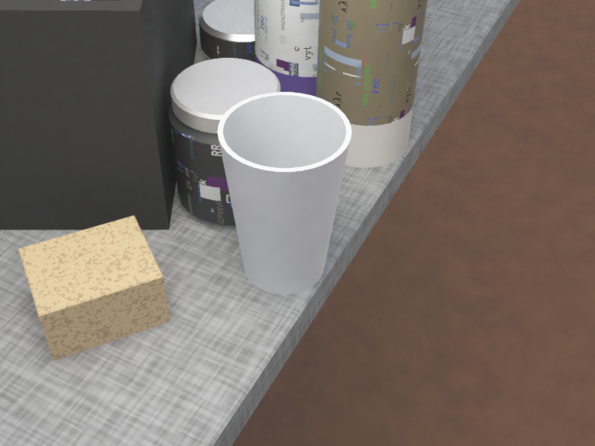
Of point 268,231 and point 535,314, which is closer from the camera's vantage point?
point 268,231

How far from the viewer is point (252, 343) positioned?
48.5 centimetres

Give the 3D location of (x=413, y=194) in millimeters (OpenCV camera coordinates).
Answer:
(291, -72, 1978)

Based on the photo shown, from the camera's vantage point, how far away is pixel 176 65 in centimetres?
60.0

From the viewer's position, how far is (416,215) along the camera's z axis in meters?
1.919

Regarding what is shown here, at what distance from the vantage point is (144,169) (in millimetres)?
520

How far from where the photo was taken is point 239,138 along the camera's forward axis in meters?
0.486

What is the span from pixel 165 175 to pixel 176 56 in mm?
111

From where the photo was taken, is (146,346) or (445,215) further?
(445,215)

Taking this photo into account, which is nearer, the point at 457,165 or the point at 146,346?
the point at 146,346

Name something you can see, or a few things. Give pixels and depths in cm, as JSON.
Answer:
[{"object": "box", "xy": [95, 286], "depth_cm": 46.0}]

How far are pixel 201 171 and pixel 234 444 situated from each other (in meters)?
1.028

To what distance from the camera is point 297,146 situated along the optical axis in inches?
19.87

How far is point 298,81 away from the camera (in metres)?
0.637

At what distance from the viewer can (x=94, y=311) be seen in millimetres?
461

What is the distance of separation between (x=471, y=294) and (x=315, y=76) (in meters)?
1.190

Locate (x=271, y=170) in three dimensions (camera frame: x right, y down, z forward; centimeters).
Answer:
(-1.4, -2.9, 43.0)

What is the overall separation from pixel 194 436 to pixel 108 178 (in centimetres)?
18.6
